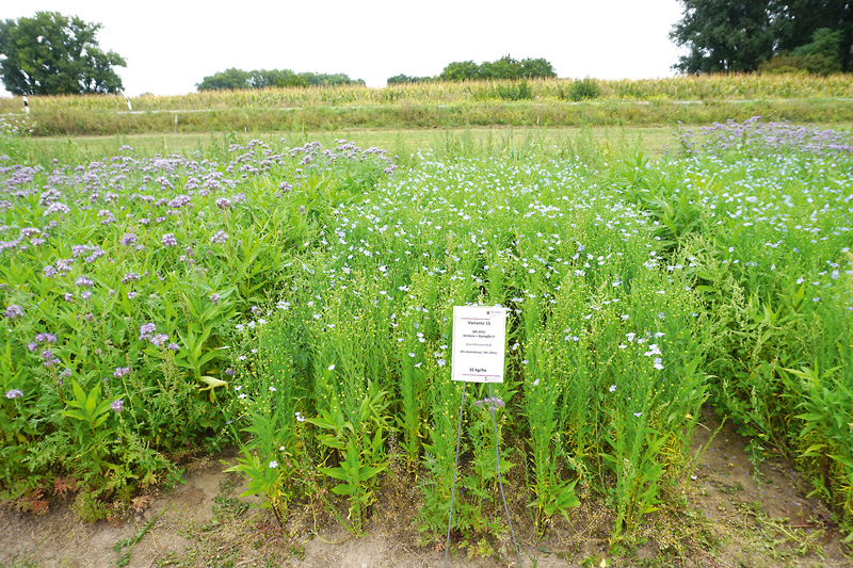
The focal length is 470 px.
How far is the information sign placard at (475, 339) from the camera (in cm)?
229.3
